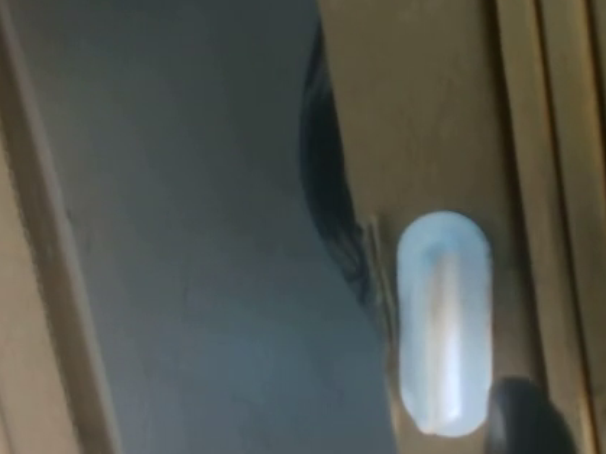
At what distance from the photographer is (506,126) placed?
0.434 ft

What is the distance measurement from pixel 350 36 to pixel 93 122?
6.7 cm

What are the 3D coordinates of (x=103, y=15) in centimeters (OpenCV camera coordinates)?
(-4.0, -4.2, 17.8)

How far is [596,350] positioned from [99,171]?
4.23 inches

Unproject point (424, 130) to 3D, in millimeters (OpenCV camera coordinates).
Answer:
(19, -15, 139)

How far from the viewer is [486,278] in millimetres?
137

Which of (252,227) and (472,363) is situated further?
(252,227)

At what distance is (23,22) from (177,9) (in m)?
0.038

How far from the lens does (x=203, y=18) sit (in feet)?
0.550

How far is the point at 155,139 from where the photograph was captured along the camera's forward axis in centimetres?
17.7

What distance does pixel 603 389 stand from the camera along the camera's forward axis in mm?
133

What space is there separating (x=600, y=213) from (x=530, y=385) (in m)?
0.032

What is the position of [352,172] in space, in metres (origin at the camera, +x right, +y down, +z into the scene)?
(0.008, -0.009, 0.146)

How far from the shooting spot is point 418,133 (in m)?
0.139

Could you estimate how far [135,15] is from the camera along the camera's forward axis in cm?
17.4

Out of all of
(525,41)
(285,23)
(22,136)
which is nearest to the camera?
(525,41)

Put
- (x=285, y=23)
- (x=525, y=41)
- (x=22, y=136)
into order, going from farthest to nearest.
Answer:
(x=22, y=136), (x=285, y=23), (x=525, y=41)

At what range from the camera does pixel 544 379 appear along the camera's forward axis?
13.7 cm

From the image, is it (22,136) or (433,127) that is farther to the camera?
(22,136)

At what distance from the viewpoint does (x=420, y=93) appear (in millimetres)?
138

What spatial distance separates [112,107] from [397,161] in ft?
0.225

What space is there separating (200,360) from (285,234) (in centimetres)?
3.7
